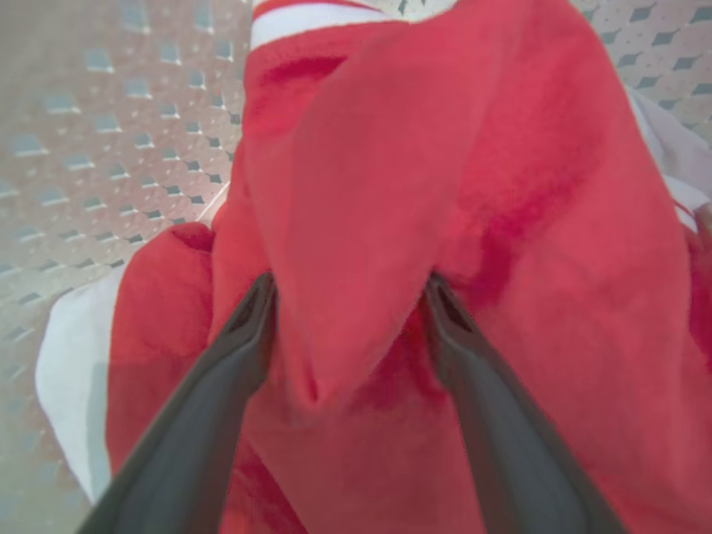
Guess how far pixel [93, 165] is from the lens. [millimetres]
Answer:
roughly 112mm
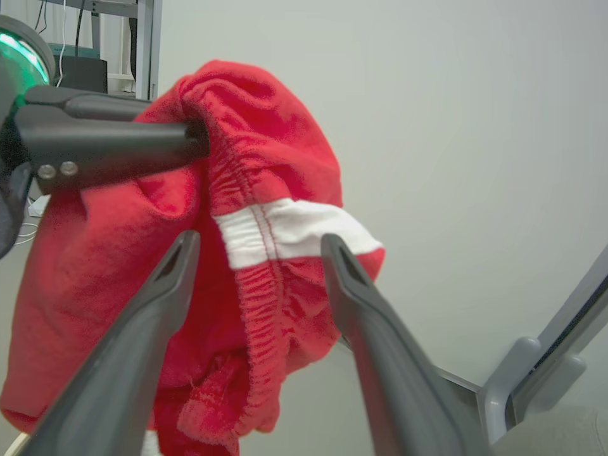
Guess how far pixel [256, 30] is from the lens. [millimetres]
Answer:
roughly 607mm
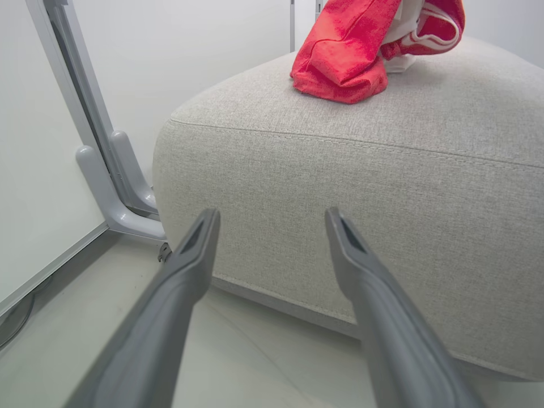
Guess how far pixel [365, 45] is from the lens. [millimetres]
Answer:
roughly 252mm
